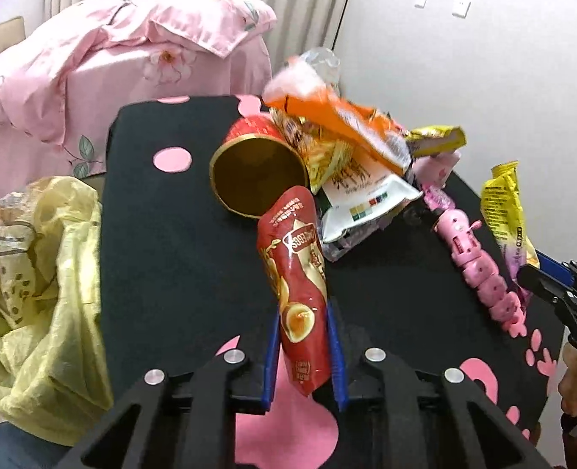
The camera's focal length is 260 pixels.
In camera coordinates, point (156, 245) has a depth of 17 centimeters.
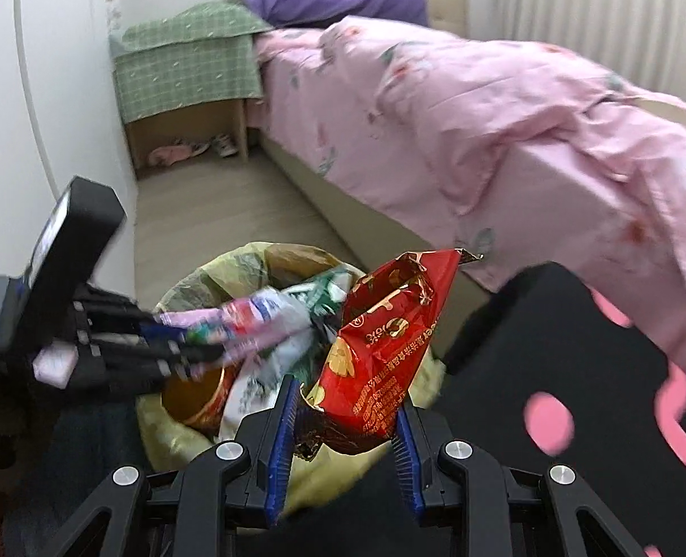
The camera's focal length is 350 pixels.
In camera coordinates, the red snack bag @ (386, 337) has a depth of 10 centimeters.
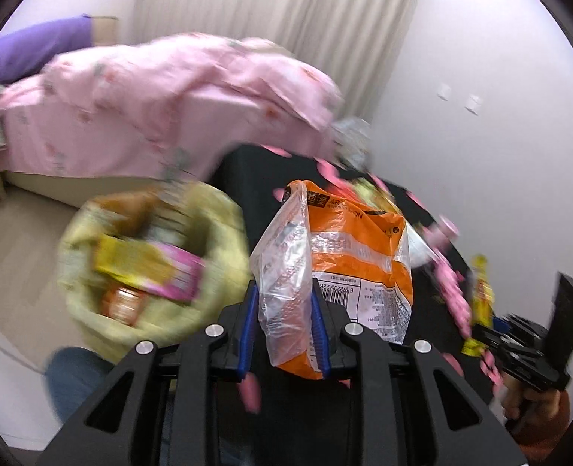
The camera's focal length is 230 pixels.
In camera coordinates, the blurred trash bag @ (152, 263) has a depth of 23 centimeters.
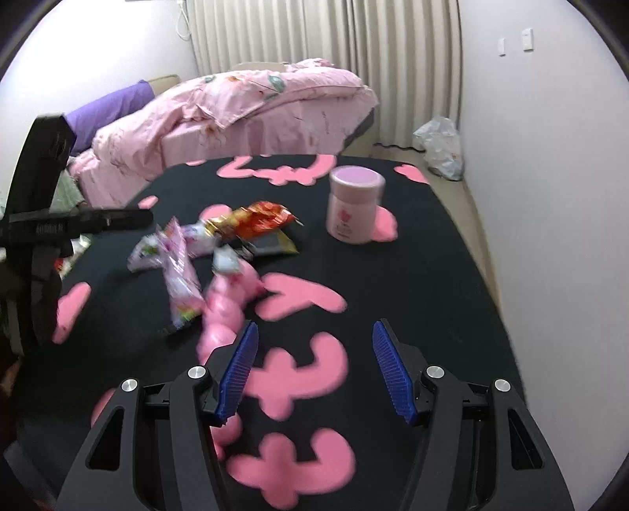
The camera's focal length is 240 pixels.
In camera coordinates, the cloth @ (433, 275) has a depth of 21 centimeters.
